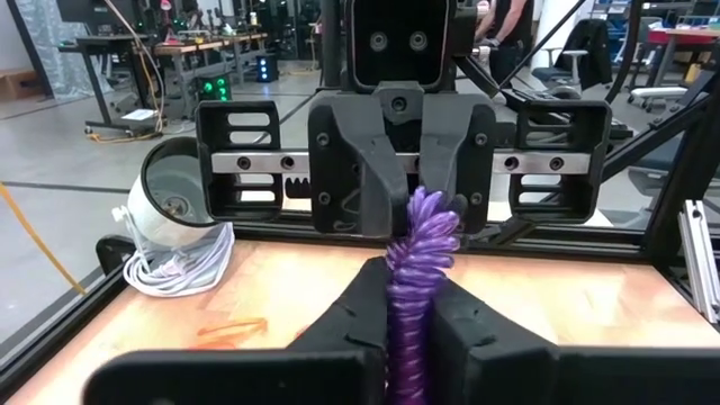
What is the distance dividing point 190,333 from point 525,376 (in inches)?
17.32

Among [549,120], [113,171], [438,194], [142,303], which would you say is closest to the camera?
[438,194]

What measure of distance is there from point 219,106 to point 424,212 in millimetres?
120

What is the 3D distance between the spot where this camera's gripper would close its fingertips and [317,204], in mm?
60

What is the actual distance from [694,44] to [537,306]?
5.66m

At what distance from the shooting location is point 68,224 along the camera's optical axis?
2298 millimetres

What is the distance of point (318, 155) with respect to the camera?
0.15 m

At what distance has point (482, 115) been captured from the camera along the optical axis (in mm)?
145

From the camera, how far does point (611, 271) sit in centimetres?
50.4

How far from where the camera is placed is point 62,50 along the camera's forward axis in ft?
11.66

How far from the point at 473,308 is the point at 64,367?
1.523 ft

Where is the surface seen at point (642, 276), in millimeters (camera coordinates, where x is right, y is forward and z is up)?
(383, 493, -96)

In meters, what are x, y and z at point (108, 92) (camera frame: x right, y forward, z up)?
(-3.059, 4.335, 1.362)

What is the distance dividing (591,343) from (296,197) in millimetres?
390

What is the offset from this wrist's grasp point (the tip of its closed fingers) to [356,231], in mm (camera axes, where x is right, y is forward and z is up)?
(-13, 51, 8)

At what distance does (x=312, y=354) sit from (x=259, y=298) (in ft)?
1.49

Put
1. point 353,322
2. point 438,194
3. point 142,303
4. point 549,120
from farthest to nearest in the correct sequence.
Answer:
point 142,303, point 549,120, point 438,194, point 353,322

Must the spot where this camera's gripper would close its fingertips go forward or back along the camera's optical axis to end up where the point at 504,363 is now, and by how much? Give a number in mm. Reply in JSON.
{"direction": "back", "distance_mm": 63}

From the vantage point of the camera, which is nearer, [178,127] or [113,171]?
[113,171]

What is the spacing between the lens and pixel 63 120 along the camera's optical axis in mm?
4308

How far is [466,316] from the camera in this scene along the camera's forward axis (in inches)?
2.69

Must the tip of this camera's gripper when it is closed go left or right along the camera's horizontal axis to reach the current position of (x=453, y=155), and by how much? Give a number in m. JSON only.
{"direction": "right", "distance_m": 0.020}

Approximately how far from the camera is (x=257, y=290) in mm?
472

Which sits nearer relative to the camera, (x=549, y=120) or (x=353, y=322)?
(x=353, y=322)

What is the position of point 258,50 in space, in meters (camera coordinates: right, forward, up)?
(-1.630, 5.641, 2.428)

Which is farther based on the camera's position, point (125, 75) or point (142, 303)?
point (125, 75)

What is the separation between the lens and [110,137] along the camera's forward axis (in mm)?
3776
